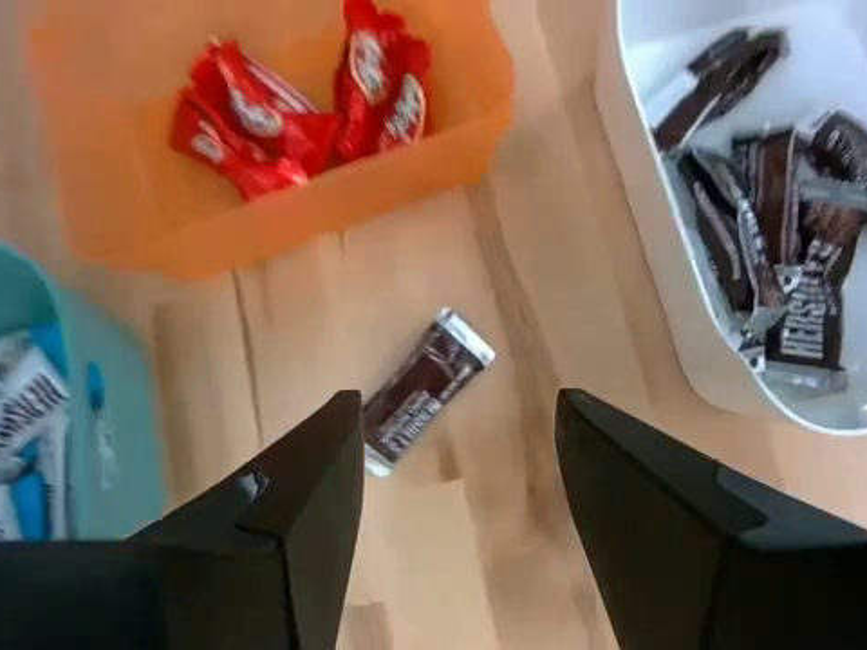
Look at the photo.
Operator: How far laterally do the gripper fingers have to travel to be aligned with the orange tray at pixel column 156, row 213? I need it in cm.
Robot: left: 14.3 cm
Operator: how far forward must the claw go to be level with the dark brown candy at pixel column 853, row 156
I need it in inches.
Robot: approximately 6.1 in
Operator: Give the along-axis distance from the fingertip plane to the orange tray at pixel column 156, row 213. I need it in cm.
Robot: approximately 19.6 cm
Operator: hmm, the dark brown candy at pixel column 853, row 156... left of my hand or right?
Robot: right
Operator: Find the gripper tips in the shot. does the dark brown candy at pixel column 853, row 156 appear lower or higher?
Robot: higher
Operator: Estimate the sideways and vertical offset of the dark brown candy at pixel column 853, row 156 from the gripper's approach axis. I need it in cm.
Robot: right: 17.0 cm, then up: 3.5 cm
